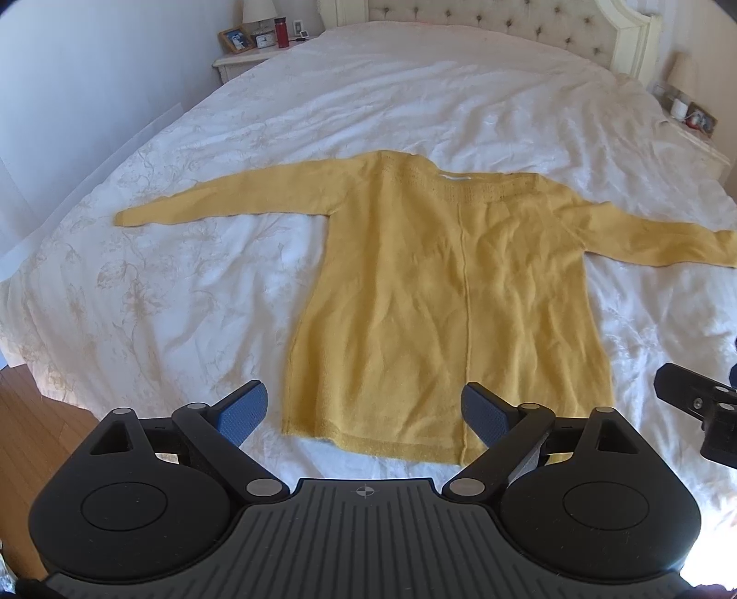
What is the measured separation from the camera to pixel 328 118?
27.31 inches

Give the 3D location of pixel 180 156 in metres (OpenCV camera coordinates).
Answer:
(-0.403, -0.333, 0.624)

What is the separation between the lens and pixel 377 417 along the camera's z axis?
0.34 metres

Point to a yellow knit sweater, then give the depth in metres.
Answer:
(441, 286), 0.429 metres

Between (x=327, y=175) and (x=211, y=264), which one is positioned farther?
(x=327, y=175)

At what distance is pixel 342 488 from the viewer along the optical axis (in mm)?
62

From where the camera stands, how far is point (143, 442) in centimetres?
6.9

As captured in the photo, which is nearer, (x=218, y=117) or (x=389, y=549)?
(x=389, y=549)

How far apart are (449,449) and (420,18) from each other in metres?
1.92

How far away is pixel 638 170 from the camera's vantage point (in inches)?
23.42

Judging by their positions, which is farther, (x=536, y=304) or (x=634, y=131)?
(x=634, y=131)

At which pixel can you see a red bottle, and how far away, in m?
(282, 32), 1.345 m

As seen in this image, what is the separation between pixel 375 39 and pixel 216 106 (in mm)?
792

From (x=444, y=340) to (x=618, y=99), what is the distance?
1.30 m

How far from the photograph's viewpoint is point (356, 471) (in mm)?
314

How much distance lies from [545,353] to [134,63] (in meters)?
1.84

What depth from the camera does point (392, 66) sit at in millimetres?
897

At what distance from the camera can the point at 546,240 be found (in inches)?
18.39

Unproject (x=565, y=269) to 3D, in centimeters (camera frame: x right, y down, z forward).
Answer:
(29.2, -5.6, 43.8)

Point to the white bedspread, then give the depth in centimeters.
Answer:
(368,101), 74.3 centimeters
